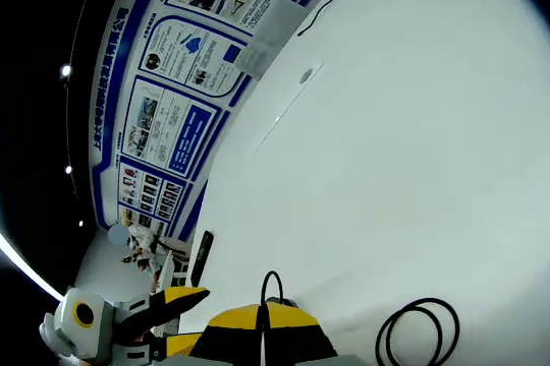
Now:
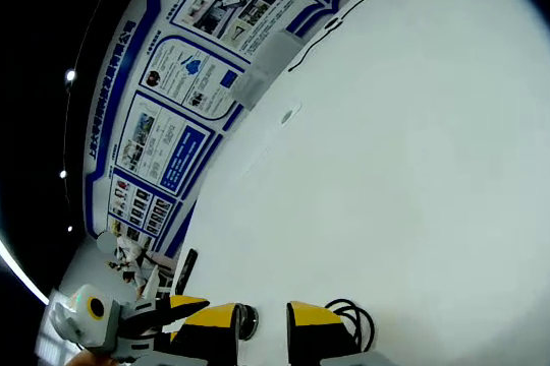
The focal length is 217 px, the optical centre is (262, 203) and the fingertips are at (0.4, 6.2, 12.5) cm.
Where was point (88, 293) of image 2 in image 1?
[74, 298]
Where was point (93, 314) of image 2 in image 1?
[80, 322]
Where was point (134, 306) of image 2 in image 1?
[128, 306]
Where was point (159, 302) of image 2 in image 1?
[153, 298]
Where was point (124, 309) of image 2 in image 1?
[118, 311]
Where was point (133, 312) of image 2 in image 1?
[127, 313]
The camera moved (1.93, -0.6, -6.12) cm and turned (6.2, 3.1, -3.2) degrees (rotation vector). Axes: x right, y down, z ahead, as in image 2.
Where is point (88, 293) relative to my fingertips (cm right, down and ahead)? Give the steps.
Match in image 1: (74, 298)
Lens distortion: too large to triangulate
Depth by eye ≈ 17.0 cm
Right of the camera ≈ -19.9 cm
Down from the camera ≈ 10.2 cm
From the fingertips = (right, down, depth) - fingertips = (-19.9, 10.2, 17.0) - (0.4, 6.2, 12.5) = (-20.3, 4.0, 4.5) cm
Would closing now pinch that exact spot? no
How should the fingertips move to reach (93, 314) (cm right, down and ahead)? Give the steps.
Match in image 1: (80, 322)
Lens distortion: too large to triangulate
Depth by eye ≈ 15.8 cm
Right of the camera ≈ -18.6 cm
Down from the camera ≈ 12.2 cm
From the fingertips = (right, down, depth) - fingertips = (-18.6, 12.2, 15.8) - (0.4, 6.2, 12.5) = (-19.0, 6.0, 3.3) cm
Would closing now pinch that exact spot? no
